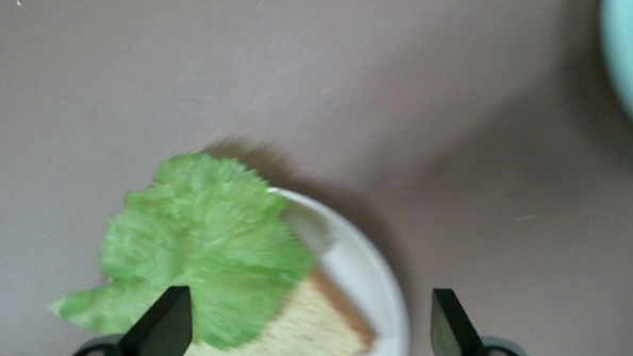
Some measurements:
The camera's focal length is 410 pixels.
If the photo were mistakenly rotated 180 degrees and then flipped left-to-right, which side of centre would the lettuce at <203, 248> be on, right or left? Left
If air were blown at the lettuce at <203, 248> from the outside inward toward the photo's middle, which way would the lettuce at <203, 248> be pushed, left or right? Right
